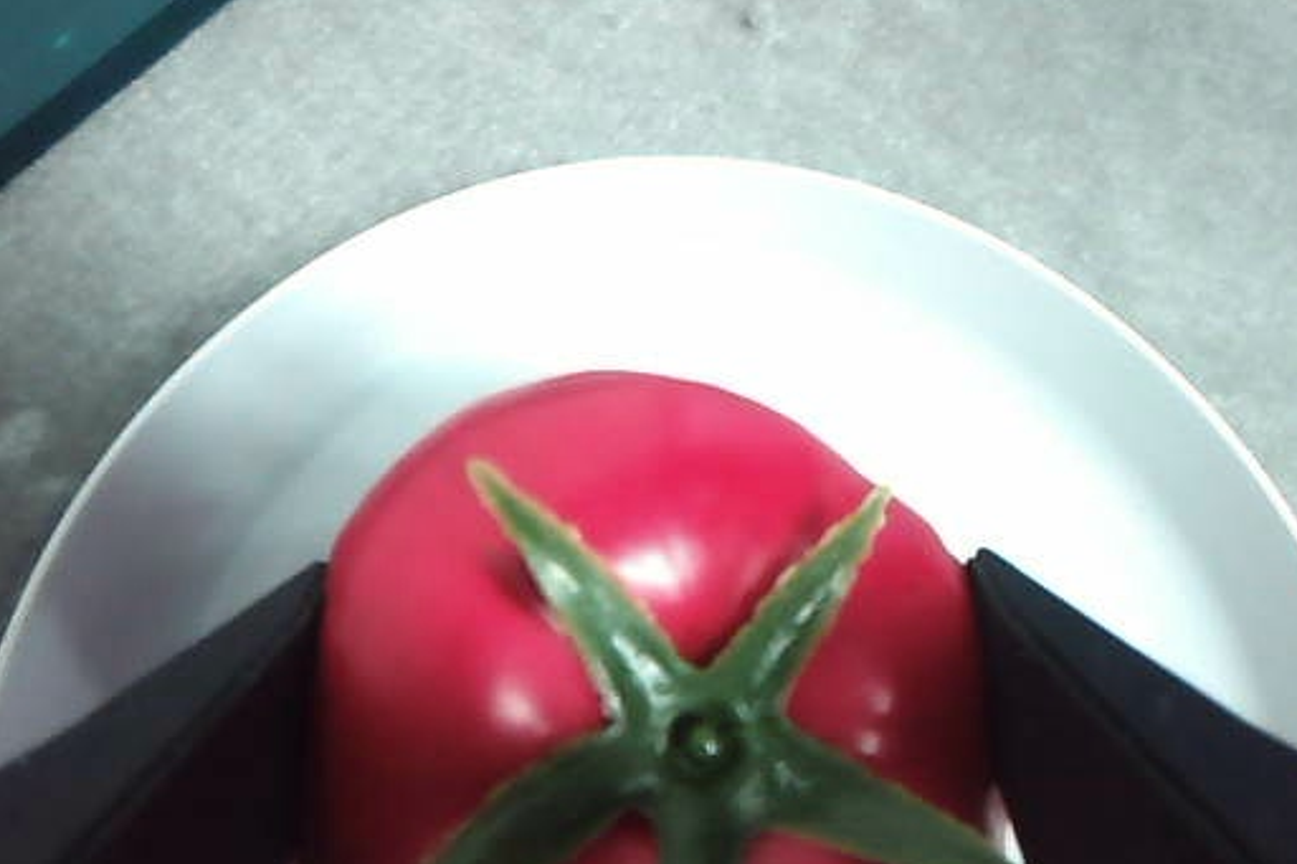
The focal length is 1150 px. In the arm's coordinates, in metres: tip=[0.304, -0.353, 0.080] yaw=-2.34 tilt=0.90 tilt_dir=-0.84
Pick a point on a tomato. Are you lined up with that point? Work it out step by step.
Tomato: pixel (639, 566)
Spot straight below the gripper: (666, 589)
Gap right in the picture: about -0.004 m
Gap up in the picture: about 0.000 m
Picture right, in the arm's axes = (cos(yaw), sin(yaw)) = (cos(-2.34), sin(-2.34)) = (-0.696, -0.718)
Picture up, in the arm's axes = (-sin(yaw), cos(yaw)) = (0.718, -0.696)
Move = gap right * picture right + gap up * picture up = -0.004 * (-0.696, -0.718) + 0.000 * (0.718, -0.696) = (0.003, 0.003) m
New position = tip + move = (0.304, -0.353) + (0.003, 0.003) = (0.307, -0.350) m
Length of the move = sqrt(0.003^2 + 0.003^2) = 0.004 m
Lined up (within 0.02 m)? 0.004 < 0.02, so yes
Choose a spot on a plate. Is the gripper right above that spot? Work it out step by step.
Plate: pixel (839, 285)
Spot straight below the gripper: (666, 589)
Gap right in the picture: about 0.034 m
Gap up in the picture: about 0.067 m
Picture right, in the arm's axes = (cos(yaw), sin(yaw)) = (cos(-2.34), sin(-2.34)) = (-0.696, -0.718)
Picture up, in the arm's axes = (-sin(yaw), cos(yaw)) = (0.718, -0.696)
Move = gap right * picture right + gap up * picture up = 0.034 * (-0.696, -0.718) + 0.067 * (0.718, -0.696) = (0.024, -0.071) m
New position = tip + move = (0.304, -0.353) + (0.024, -0.071) = (0.328, -0.424) m
Length of the move = sqrt(0.024^2 + (-0.071)^2) = 0.075 m
Lined up (within 0.02 m)? 0.075 >= 0.02, so no
